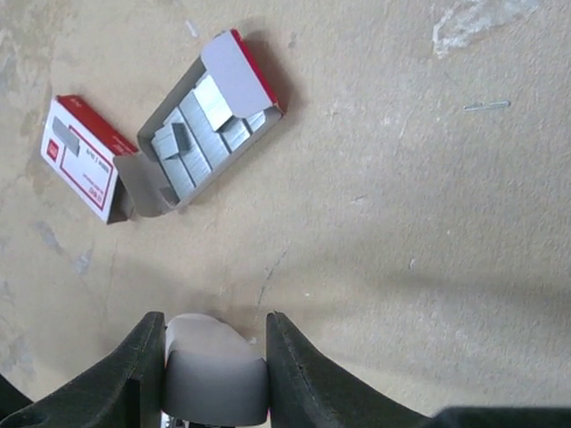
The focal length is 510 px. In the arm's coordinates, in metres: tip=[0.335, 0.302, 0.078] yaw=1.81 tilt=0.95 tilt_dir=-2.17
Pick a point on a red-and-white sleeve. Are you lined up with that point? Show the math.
Red-and-white sleeve: pixel (83, 168)
Where the gripper would land, going straight down: (335, 278)
Error right in the image: about -0.140 m
Error up in the image: about 0.038 m
Image right, in the arm's axes = (cos(yaw), sin(yaw)) = (cos(1.81), sin(1.81)) = (-0.237, 0.972)
Image up, in the arm's axes = (-sin(yaw), cos(yaw)) = (-0.972, -0.237)
Move = error right * image right + error up * image up = -0.140 * (-0.237, 0.972) + 0.038 * (-0.972, -0.237) = (-0.004, -0.145) m
Target = tip + move = (0.335, 0.302) + (-0.004, -0.145) = (0.331, 0.157) m
Length of the move = sqrt((-0.004)^2 + (-0.145)^2) = 0.145 m
Lined up (within 0.02 m)? 0.145 >= 0.02, so no
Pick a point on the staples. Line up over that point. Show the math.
Staples: pixel (203, 127)
Where the gripper would land, going straight down: (335, 278)
Error right in the image: about -0.061 m
Error up in the image: about 0.057 m
Image right, in the arm's axes = (cos(yaw), sin(yaw)) = (cos(1.81), sin(1.81)) = (-0.237, 0.972)
Image up, in the arm's axes = (-sin(yaw), cos(yaw)) = (-0.972, -0.237)
Move = error right * image right + error up * image up = -0.061 * (-0.237, 0.972) + 0.057 * (-0.972, -0.237) = (-0.041, -0.073) m
Target = tip + move = (0.335, 0.302) + (-0.041, -0.073) = (0.294, 0.229) m
Length of the move = sqrt((-0.041)^2 + (-0.073)^2) = 0.084 m
Already lined up (within 0.02 m)? 0.084 >= 0.02, so no
